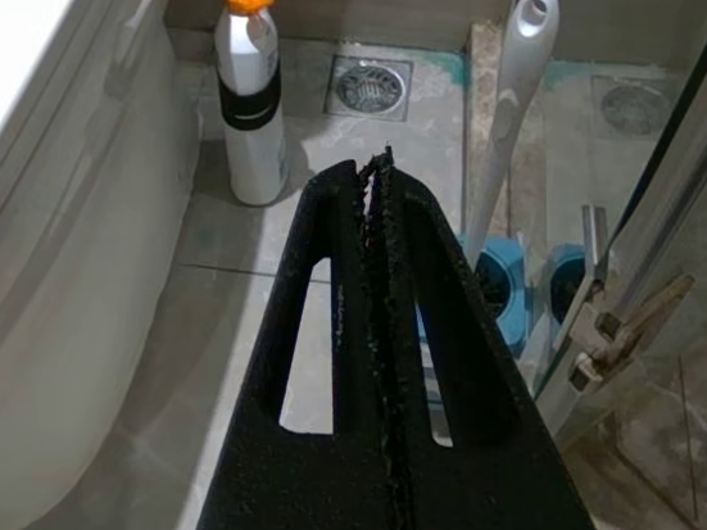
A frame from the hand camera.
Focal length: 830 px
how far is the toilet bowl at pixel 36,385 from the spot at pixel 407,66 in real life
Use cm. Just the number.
61
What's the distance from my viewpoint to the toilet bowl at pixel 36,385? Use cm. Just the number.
58
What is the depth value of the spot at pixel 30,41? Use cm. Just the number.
40
